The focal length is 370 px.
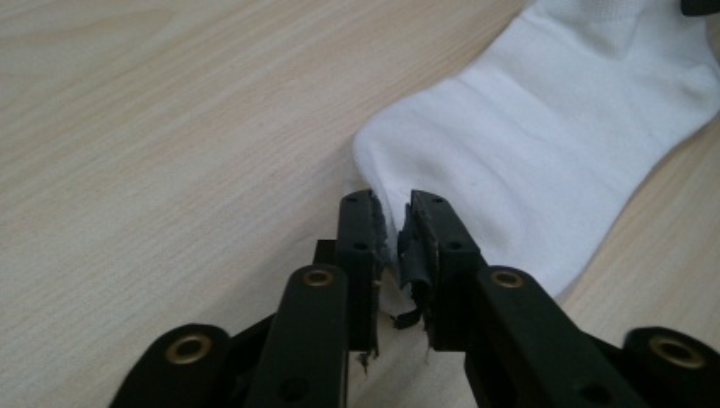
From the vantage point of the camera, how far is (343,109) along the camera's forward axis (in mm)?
147

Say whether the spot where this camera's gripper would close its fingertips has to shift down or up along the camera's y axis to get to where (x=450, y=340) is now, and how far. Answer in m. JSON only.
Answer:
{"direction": "down", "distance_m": 0.021}

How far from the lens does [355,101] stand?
0.491ft

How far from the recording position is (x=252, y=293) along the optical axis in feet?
0.373

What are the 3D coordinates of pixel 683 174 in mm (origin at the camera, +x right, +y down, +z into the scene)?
(139, -13, 158)

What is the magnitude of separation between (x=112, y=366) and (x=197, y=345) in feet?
0.202

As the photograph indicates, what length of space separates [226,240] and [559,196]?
0.380 feet

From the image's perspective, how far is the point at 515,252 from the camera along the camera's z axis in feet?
0.354

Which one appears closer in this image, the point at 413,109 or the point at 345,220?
the point at 345,220

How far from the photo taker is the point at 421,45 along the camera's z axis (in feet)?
0.552

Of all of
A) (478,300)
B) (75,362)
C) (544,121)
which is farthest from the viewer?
(544,121)

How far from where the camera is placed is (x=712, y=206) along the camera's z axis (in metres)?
0.152

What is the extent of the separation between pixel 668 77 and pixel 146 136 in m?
0.228

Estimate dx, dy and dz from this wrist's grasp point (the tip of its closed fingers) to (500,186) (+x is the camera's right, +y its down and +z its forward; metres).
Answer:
(0.035, -0.013, 0.003)

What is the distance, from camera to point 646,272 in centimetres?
13.5

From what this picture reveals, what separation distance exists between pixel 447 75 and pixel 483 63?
16 millimetres

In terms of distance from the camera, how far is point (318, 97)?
0.485 feet

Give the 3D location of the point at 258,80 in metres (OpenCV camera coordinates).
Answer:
(-0.041, -0.049, 0.147)

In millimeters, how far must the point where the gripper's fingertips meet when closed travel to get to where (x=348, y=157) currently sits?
38

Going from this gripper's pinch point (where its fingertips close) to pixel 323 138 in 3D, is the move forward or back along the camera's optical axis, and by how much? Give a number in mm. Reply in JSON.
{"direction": "forward", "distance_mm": 27}

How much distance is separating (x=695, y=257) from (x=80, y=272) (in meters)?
0.215

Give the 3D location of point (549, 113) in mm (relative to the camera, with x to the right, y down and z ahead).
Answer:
(81, -39, 157)

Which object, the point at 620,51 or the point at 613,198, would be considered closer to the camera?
the point at 613,198

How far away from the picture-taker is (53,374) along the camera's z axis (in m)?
0.098

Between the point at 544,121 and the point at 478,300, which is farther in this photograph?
the point at 544,121

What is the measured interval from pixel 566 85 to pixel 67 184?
0.198m

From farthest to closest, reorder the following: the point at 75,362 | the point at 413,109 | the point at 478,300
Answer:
the point at 413,109 → the point at 75,362 → the point at 478,300
